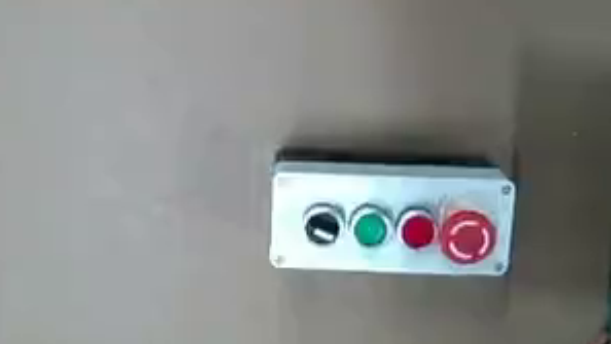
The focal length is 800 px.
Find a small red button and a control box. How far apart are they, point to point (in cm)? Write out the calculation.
Small red button: at (468, 235), depth ≈ 54.8 cm
Control box: at (430, 219), depth ≈ 55.7 cm
Offset in the image plane ≈ 2.6 cm
Depth offset = 55.7 - 54.8 = 0.9 cm
Total distance = √(offset in the image plane² + depth offset²) = √(2.6² + 0.9²) = 2.8 cm
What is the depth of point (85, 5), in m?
0.61
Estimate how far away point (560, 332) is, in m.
0.65
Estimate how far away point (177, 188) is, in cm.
63.1
